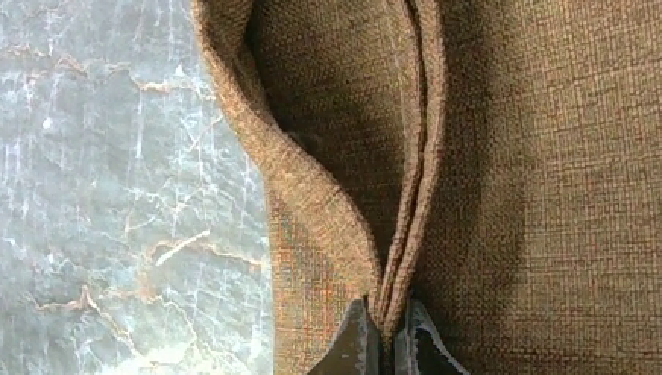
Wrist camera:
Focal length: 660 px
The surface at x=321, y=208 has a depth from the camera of 153 millimetres.
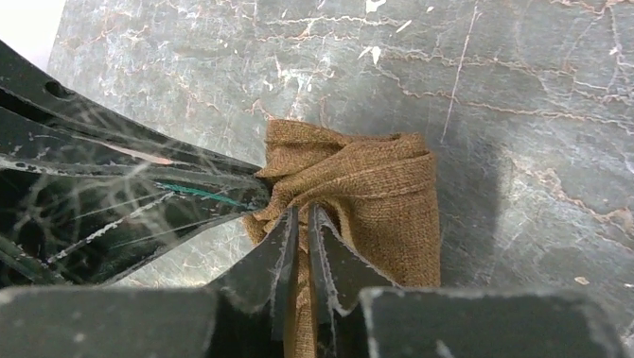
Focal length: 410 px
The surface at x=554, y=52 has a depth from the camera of 142 millimetres.
